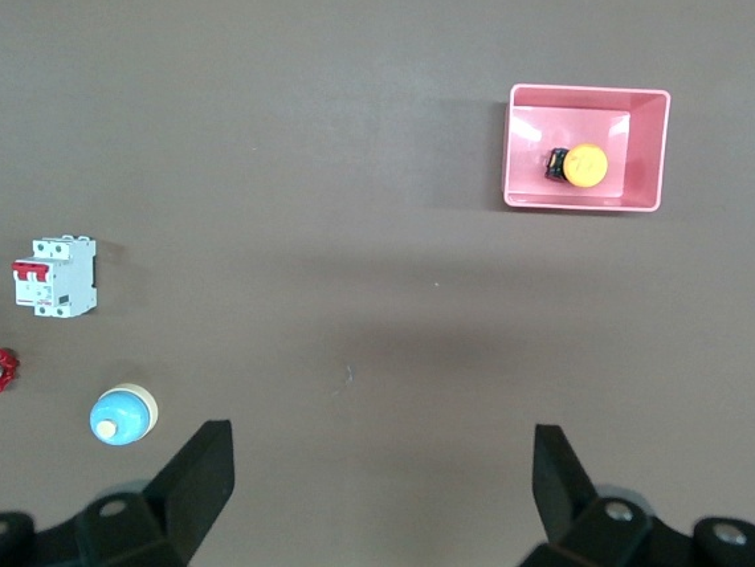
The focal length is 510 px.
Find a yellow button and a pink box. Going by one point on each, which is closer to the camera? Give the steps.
Yellow button: pixel (584, 163), depth ≈ 44.9 cm
Pink box: pixel (620, 119), depth ≈ 52.6 cm
Comparison: 44.9 < 52.6
Closer to the camera: yellow button
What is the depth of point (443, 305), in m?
0.555
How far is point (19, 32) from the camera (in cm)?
51.4
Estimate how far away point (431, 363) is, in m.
0.565
